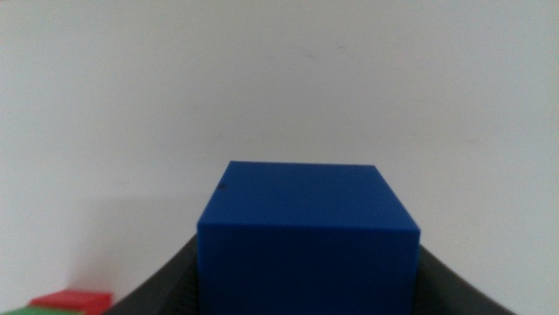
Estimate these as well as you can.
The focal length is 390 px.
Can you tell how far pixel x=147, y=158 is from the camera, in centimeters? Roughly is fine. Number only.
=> 41
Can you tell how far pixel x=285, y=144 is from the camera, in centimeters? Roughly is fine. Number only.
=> 39
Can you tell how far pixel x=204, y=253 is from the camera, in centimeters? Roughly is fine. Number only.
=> 10
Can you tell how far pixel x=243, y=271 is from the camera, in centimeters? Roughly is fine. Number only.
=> 11
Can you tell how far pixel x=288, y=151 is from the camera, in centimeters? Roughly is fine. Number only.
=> 39
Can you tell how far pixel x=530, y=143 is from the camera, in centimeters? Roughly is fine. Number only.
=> 37
